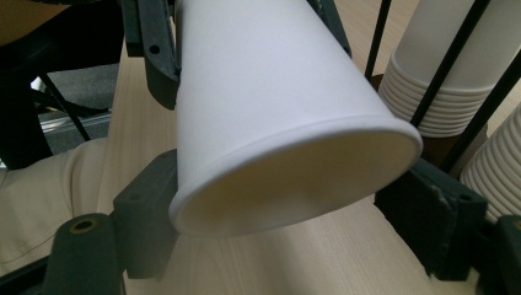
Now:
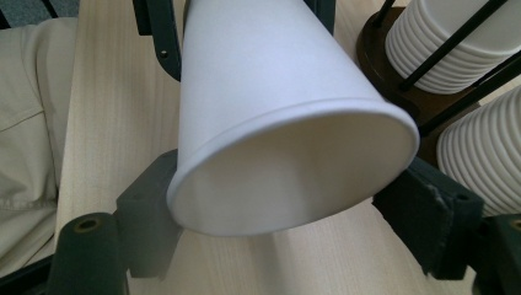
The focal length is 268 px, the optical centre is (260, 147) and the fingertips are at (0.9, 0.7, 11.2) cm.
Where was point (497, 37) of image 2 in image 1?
[472, 76]
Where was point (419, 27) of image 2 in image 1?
[401, 85]
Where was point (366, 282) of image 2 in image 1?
out of view
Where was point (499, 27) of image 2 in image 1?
[470, 68]
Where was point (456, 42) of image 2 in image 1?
[437, 87]
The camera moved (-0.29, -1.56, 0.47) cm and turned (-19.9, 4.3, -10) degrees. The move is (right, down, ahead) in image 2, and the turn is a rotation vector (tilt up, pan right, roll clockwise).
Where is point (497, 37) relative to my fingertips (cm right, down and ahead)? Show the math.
Same point in image 1: (472, 76)
Lens distortion: small
Without the rotation = (472, 76) rotated by (19.9, -4.3, 10) degrees = (485, 13)
Disparity in y = 13 − 37 = -24 px
Pixels from centre = 13 − 147 = -134 px
Depth = (focal length × move down − pixels from centre × move ahead) / disparity = (268 × (-1.56) − (-134) × 0.47) / (-24) = (-418.08 − (-62.98)) / (-24) = -355.1 / (-24) = 14.8 cm
Right of the camera = (x − centre x) × depth / focal length = (497 − 260) × 14.8 / 268 = 13.1 cm
Down from the camera = (y − centre y) × depth / focal length = (37 − 147) × 14.8 / 268 = -6.1 cm
Offset = (right, down, depth) − fingertips = (13.1, -6.1, 14.8) − (0.9, 0.7, 11.2) = (12.2, -6.8, 3.6) cm
Is that point where the fingertips would close? no
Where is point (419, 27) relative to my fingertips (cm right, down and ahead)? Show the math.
Same point in image 1: (401, 85)
Lens distortion: small
Without the rotation = (401, 85) rotated by (19.9, -4.3, 10) degrees = (411, 8)
Disparity in y = 8 − 27 = -19 px
Pixels from centre = 8 − 147 = -139 px
Depth = (focal length × move down − pixels from centre × move ahead) / disparity = (268 × (-1.56) − (-139) × 0.47) / (-19) = (-418.08 − (-65.33)) / (-19) = -352.75 / (-19) = 18.6 cm
Right of the camera ≈ 11.2 cm
Down from the camera ≈ -8.4 cm
Offset = (right, down, depth) − fingertips = (11.2, -8.4, 18.6) − (0.9, 0.7, 11.2) = (10.3, -9.1, 7.4) cm
Is that point where the fingertips would close? no
